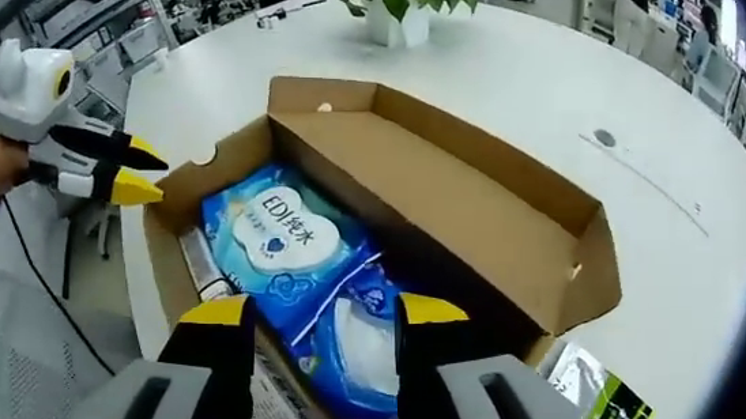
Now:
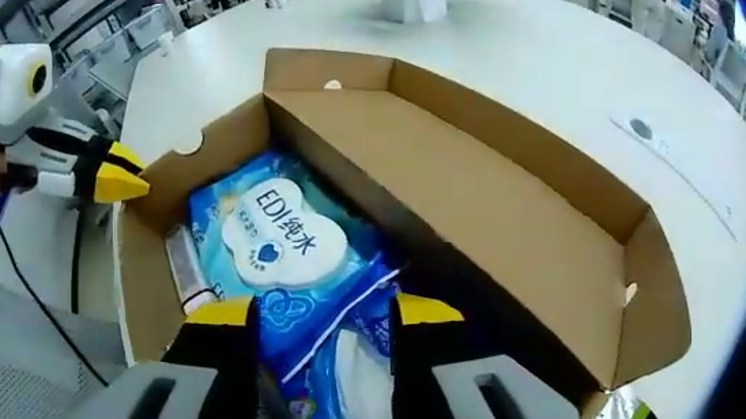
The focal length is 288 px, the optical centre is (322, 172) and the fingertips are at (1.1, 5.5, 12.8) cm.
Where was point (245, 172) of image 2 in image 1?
[251, 181]
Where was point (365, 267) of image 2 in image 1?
[354, 253]
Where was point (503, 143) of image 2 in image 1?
[471, 156]
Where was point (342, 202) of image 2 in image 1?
[335, 203]
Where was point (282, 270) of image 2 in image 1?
[288, 257]
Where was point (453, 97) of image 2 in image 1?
[429, 117]
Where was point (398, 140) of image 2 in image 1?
[380, 155]
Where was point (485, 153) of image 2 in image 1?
[455, 164]
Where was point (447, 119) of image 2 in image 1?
[422, 135]
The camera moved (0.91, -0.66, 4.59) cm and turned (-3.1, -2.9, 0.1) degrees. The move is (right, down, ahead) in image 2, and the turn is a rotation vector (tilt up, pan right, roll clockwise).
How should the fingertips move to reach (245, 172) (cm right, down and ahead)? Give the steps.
In image 1: (251, 181)
Lens distortion: small
Corrected for the turn = (251, 181) rotated by (3.1, 2.9, -0.1) degrees = (266, 166)
Disparity in x = 266 - 245 = 21 px
Pixels from centre = 266 - 322 = -56 px
Depth = (focal length × move right - pixels from centre × move ahead) / disparity = (288 × 0.91 - (-56) × 4.59) / 21 = (262.08 - (-257.04)) / 21 = 519.12 / 21 = 24.7 cm
Right of the camera ≈ -6.8 cm
Down from the camera ≈ 0.0 cm
From the fingertips = (right, down, depth) - fingertips = (-6.8, 0.0, 24.7) - (1.1, 5.5, 12.8) = (-7.9, -5.5, 11.9) cm
Between the fingers? no
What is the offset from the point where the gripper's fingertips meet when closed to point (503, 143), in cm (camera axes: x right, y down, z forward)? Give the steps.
In image 1: (471, 156)
Lens distortion: too large to triangulate
Estimated depth ≈ 20.9 cm
Right of the camera ≈ 15.3 cm
Down from the camera ≈ -2.4 cm
From the fingertips = (right, down, depth) - fingertips = (15.3, -2.4, 20.9) - (1.1, 5.5, 12.8) = (14.2, -7.9, 8.1) cm
Between the fingers? no
